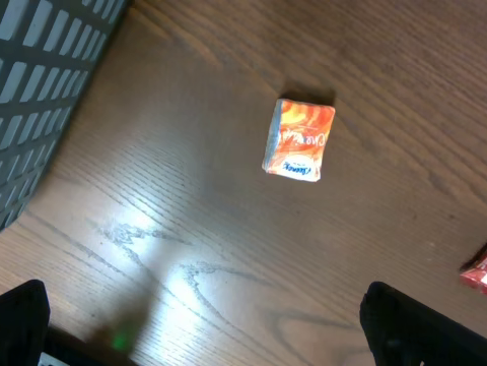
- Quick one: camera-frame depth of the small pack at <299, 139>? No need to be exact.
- The camera is 32 cm from the small pack at <299, 139>.
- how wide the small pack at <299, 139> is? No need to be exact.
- My estimate is 5 cm.
